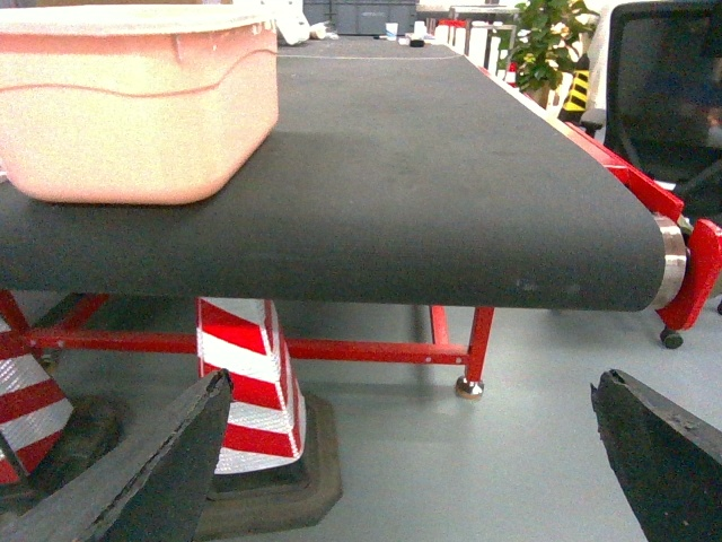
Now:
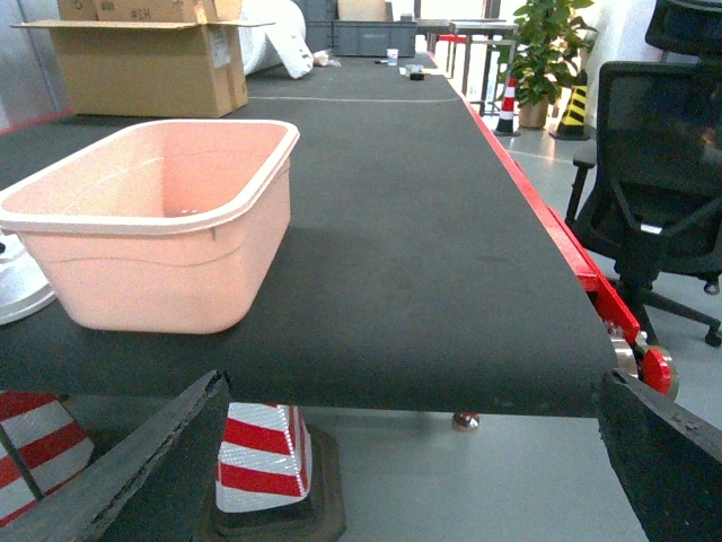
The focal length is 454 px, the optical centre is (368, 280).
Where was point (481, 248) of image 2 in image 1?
[492, 149]
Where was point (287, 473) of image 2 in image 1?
[278, 431]
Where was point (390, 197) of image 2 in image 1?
[390, 114]
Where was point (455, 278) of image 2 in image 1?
[464, 167]
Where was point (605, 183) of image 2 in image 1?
[614, 140]
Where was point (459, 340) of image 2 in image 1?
[472, 214]
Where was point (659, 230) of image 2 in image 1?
[672, 186]
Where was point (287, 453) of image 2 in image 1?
[278, 408]
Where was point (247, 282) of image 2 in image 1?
[222, 142]
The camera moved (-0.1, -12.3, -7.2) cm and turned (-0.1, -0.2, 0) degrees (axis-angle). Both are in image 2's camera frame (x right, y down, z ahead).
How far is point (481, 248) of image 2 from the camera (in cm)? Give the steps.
Same point in image 1: (492, 149)
Lens distortion: small
Without the rotation = (492, 149) rotated by (0.1, 0.2, 0) degrees = (494, 148)
Shift in y = 148 - 248 = -100 px
Pixels from centre = 148 - 280 = -132 px
Depth = (focal length * move down - pixels from centre * move ahead) / shift = (454 * (-12.3) - (-132) * (-7.2)) / (-100) = (-5584.2 - 950.4) / (-100) = -6534.6 / (-100) = 65.3 cm
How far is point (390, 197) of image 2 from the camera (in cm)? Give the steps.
Same point in image 1: (390, 114)
Lens distortion: small
Without the rotation = (390, 114) rotated by (0.1, 0.2, 0) degrees = (392, 113)
Shift in y = 113 - 197 = -84 px
Pixels from centre = 113 - 280 = -167 px
Depth = (focal length * move down - pixels from centre * move ahead) / shift = (454 * (-12.3) - (-167) * (-7.2)) / (-84) = (-5584.2 - 1202.4) / (-84) = -6786.6 / (-84) = 80.8 cm
